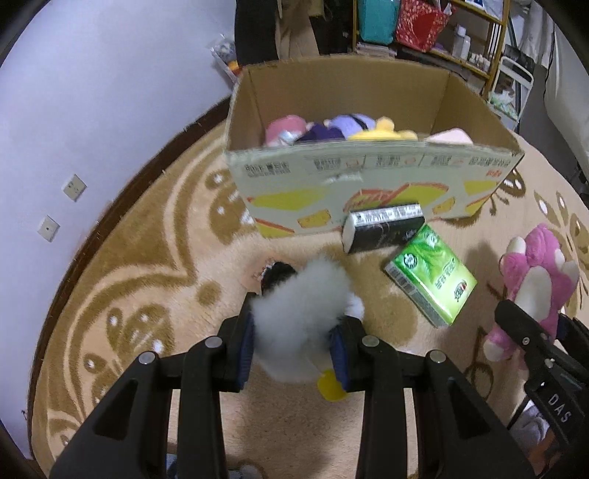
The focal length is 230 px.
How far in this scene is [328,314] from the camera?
89mm

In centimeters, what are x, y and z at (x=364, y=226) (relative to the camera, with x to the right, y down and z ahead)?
(5.4, -1.1, 16.3)

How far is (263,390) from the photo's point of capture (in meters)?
0.149

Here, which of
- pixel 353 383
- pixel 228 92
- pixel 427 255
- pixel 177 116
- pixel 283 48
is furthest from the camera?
pixel 228 92

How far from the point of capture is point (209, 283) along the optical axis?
0.631 feet

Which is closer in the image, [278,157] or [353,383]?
[353,383]

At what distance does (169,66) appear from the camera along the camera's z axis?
2.170ft

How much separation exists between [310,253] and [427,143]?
0.133m

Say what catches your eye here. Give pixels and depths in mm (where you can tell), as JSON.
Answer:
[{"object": "pale lilac wall", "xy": [110, 92]}, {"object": "black pack", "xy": [382, 227], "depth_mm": 164}, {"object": "cardboard box", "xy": [368, 184], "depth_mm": 147}, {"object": "white fluffy toy", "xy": [301, 299], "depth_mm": 89}]

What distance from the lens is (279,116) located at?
0.775ft

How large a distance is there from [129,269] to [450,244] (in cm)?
35.8

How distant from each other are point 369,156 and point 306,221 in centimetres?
8.3

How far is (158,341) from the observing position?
0.540ft

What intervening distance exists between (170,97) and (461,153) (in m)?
1.109

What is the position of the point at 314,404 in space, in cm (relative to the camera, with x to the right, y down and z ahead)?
(1.8, 12.5, 14.1)

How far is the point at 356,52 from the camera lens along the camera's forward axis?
761mm

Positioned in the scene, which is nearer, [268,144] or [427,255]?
[427,255]

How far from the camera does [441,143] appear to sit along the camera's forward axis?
10.7cm
